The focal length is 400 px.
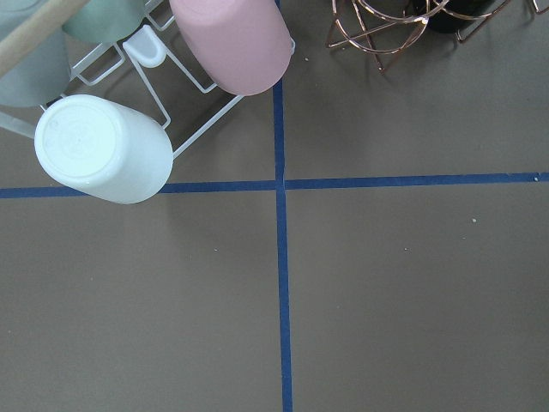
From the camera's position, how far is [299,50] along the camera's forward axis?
40.0cm

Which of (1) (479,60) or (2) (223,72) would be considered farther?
(1) (479,60)

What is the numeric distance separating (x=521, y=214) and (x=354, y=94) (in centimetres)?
20.7

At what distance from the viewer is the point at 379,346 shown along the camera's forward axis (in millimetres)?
396

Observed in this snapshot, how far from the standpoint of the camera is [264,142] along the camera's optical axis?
39.7cm

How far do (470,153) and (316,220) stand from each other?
17.0cm

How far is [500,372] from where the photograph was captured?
39.8 centimetres

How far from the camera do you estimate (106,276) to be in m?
0.392

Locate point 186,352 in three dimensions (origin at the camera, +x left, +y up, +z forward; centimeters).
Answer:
(8.7, -14.2, 39.3)

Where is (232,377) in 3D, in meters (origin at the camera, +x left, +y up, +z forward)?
(0.041, -0.166, 0.393)

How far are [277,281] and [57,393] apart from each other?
242 mm

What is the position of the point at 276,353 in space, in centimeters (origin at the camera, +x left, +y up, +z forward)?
(-0.2, -14.3, 39.4)

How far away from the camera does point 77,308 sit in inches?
15.41

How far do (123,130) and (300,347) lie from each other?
0.868 feet

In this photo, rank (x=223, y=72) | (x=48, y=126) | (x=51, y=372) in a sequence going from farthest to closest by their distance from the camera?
1. (x=51, y=372)
2. (x=223, y=72)
3. (x=48, y=126)

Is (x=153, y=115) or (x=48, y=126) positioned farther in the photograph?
(x=153, y=115)

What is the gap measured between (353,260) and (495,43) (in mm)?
263

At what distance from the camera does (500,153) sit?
1.317 feet

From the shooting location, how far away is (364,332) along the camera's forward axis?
396 millimetres

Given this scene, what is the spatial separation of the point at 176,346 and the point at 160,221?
0.123m

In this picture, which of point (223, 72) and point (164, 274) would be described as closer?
point (223, 72)

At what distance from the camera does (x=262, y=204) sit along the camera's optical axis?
396 millimetres

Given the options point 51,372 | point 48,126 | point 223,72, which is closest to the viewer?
point 48,126
